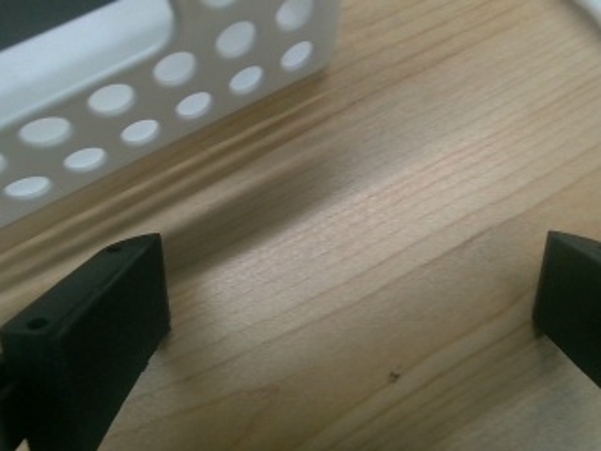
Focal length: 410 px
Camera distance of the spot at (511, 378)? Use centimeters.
9.6 cm
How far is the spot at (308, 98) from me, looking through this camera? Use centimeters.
11.7 cm
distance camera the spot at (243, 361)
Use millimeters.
99 mm
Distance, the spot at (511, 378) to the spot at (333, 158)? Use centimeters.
7.1 cm
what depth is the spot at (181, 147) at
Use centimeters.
11.4 cm
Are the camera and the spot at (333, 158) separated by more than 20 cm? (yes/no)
no
